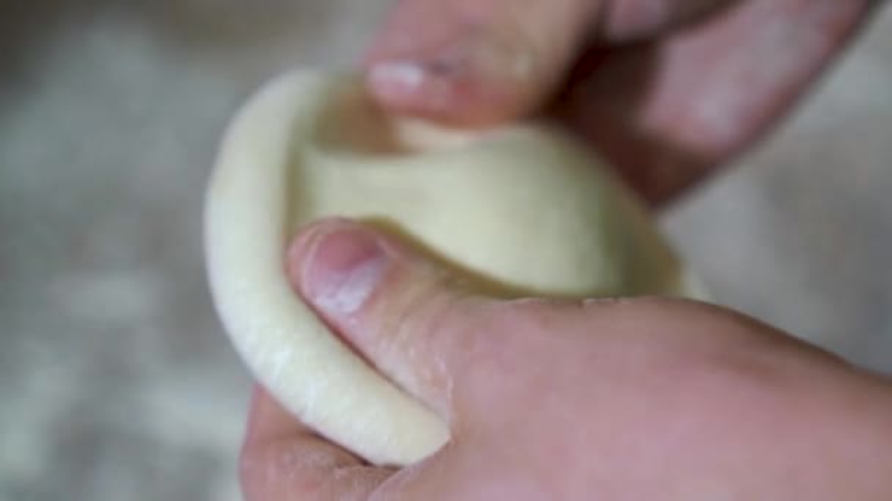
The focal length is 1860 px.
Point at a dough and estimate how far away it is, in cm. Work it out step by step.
Location: (417, 198)
Endpoints: (210, 255), (650, 220)
Size in pixels = sqrt((650 - 210)**2 + (255 - 220)**2) = 441 px
Physical size ~ 9.0 cm
Distance = focal length * physical size / size in pixels = 1860 * 9.0 / 441 = 38.0 cm
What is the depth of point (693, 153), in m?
0.517
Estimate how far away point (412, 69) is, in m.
0.419
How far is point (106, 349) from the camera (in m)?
0.556
